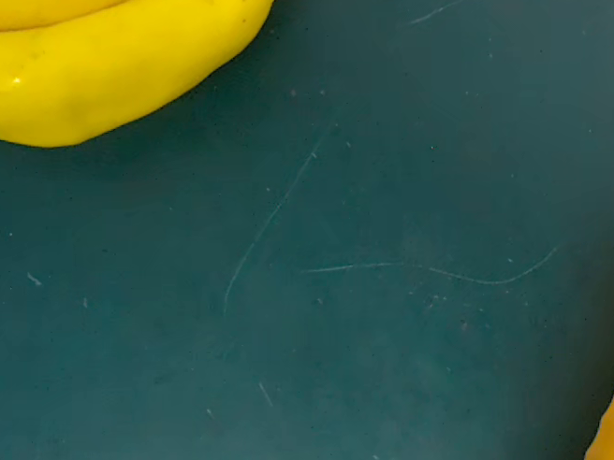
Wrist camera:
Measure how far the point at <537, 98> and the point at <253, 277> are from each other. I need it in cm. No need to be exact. 14
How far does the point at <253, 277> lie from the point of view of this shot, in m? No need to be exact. 0.26
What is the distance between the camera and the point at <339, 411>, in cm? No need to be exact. 25
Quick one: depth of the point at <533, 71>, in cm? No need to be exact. 28
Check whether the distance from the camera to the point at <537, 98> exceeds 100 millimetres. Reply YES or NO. YES
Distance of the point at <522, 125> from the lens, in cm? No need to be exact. 27
